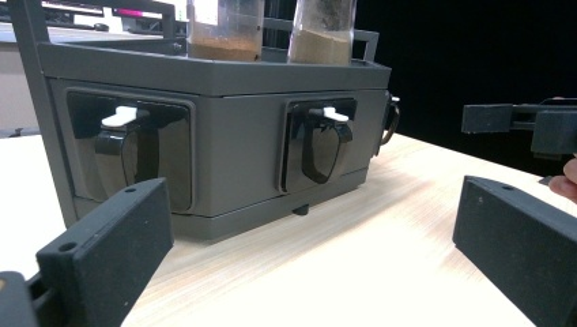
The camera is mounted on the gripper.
Input: Camera distance of the black handle at (320,145) (millimetres)?
Output: 246 mm
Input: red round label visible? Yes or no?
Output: no
Input: What's the camera depth reading for the spot at pixel (452,26) (millimetres)?
Output: 862 mm
Input: What depth does the camera see the spot at pixel (249,187) at (millimetres)?
Output: 229 mm
